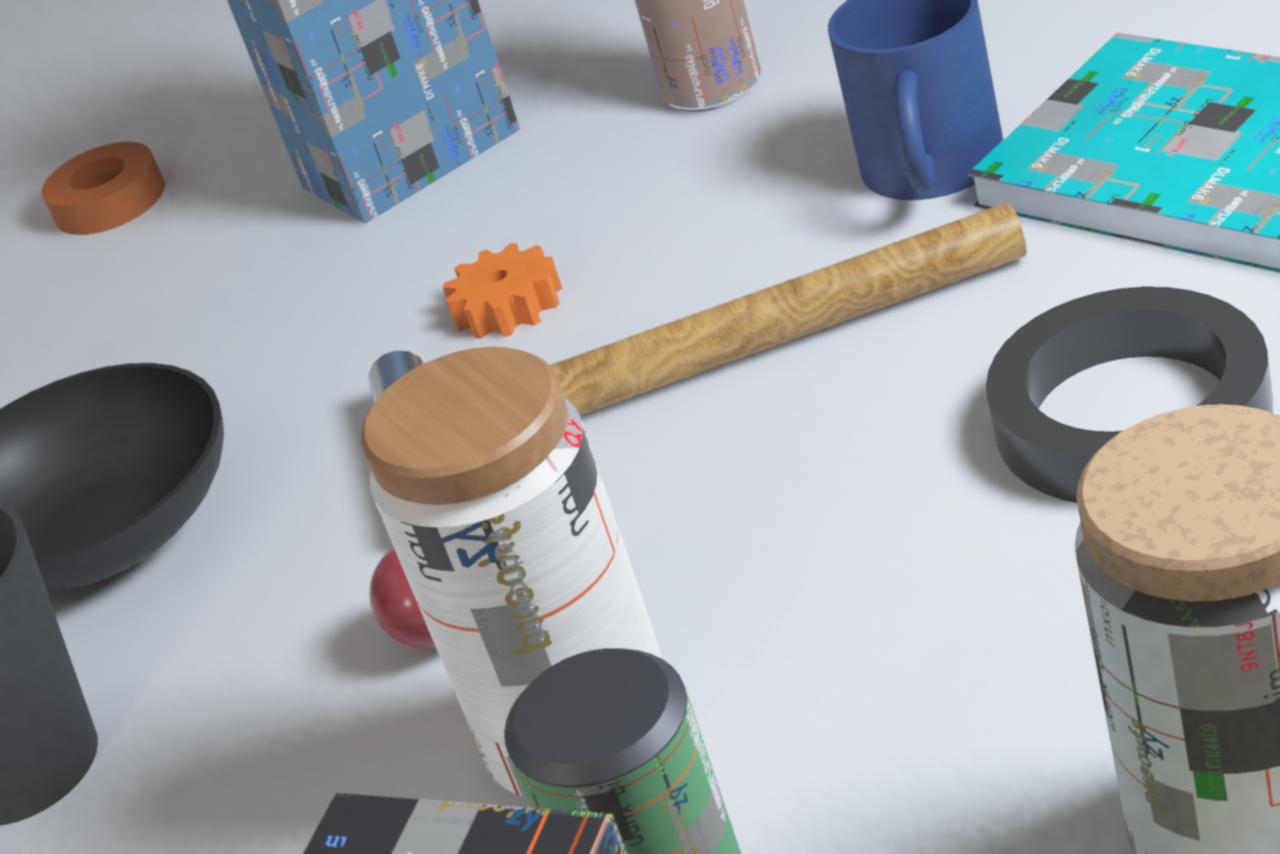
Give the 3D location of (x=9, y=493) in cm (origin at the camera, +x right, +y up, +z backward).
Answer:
(-28.3, -3.0, -102.3)

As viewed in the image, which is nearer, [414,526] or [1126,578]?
[1126,578]

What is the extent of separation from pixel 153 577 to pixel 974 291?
0.371 metres

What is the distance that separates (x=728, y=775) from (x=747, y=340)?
0.783ft

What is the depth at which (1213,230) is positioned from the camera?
0.946 meters

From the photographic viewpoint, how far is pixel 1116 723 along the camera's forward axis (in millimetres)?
666

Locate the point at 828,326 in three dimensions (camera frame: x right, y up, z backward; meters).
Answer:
(0.081, 0.043, -0.979)

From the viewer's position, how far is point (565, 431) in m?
0.735

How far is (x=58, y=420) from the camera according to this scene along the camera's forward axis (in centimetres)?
103.8

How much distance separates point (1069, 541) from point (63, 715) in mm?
381

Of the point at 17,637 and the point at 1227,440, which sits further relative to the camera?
the point at 17,637

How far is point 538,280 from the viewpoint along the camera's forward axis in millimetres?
1044

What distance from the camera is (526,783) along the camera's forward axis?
0.631 meters

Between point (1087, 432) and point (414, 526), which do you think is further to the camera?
point (1087, 432)

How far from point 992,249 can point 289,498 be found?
1.053 ft

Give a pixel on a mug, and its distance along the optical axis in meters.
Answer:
(915, 93), 0.992 meters

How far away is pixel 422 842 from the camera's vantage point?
0.532m

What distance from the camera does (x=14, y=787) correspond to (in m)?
0.853
